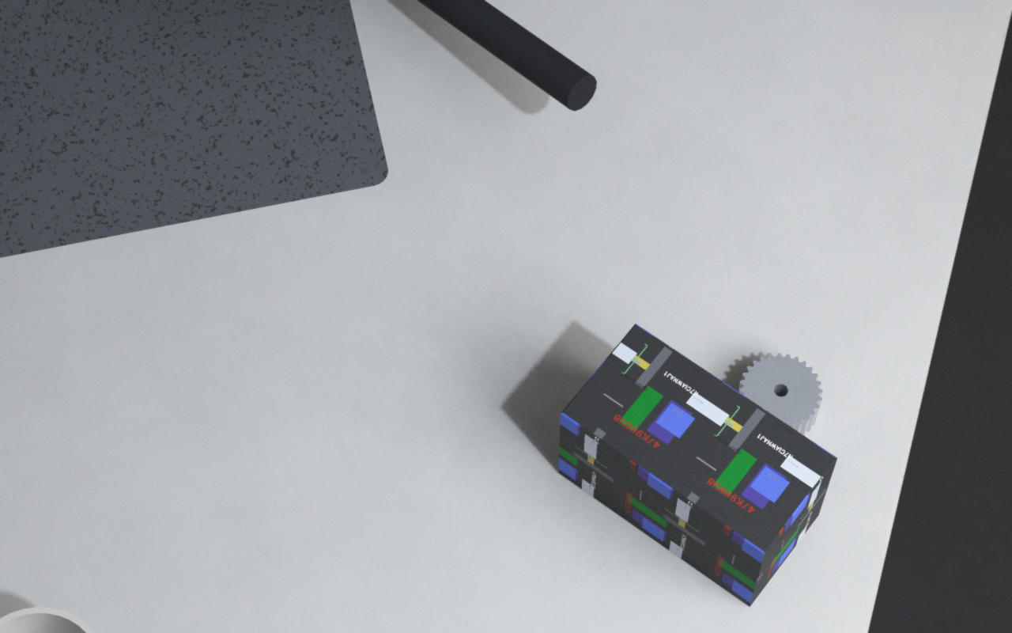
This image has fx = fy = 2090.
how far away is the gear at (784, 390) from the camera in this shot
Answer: 109.1 cm
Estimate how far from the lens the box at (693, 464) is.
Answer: 100.8 cm
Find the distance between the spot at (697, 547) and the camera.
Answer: 103.6 cm
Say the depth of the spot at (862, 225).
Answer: 115.5 cm
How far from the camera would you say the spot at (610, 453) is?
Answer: 101.8 cm
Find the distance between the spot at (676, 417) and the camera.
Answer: 101.9 cm
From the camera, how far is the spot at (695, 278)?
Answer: 114.0 cm
